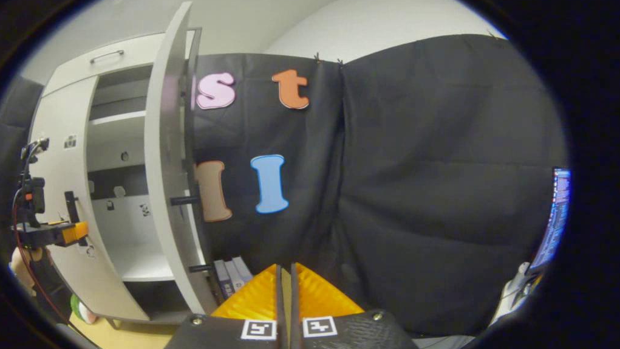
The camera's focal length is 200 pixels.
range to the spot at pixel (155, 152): 0.134 m
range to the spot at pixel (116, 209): 0.428 m
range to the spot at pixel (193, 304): 0.145 m
